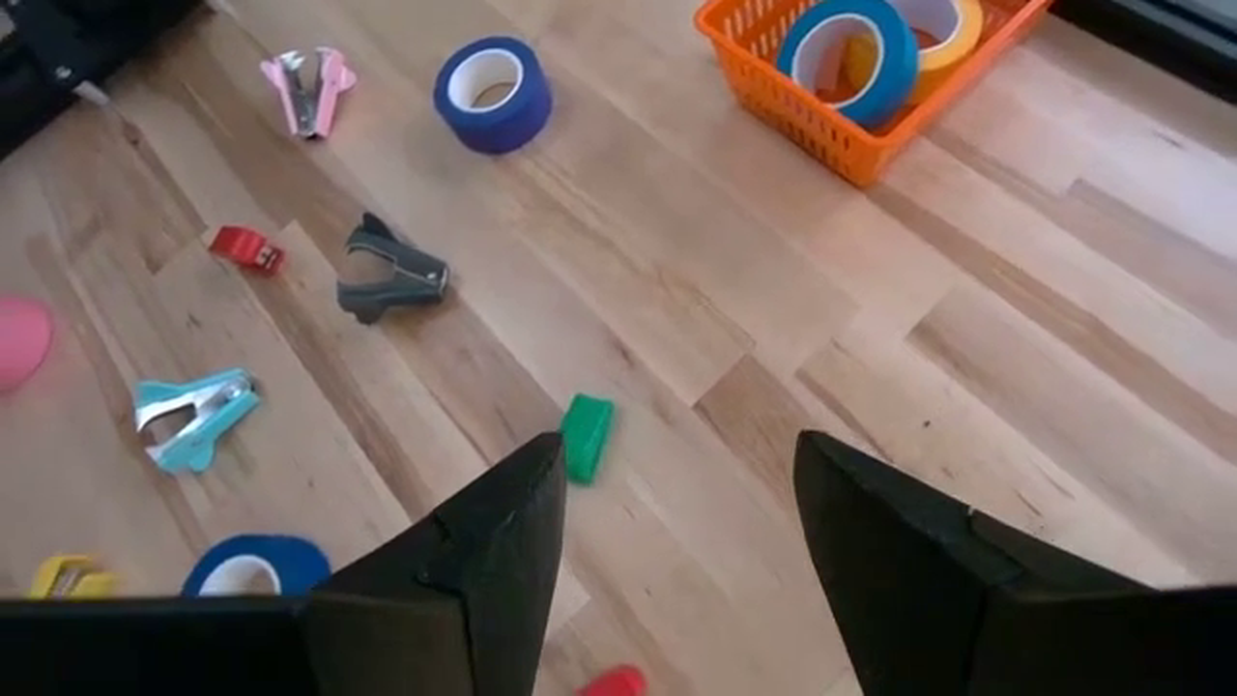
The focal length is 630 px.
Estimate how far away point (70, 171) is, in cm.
42.1
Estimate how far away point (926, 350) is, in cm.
27.7
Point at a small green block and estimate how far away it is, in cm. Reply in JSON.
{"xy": [588, 434], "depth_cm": 27.6}
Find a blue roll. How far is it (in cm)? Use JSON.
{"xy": [863, 51], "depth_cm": 28.8}
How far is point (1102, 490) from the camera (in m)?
0.247
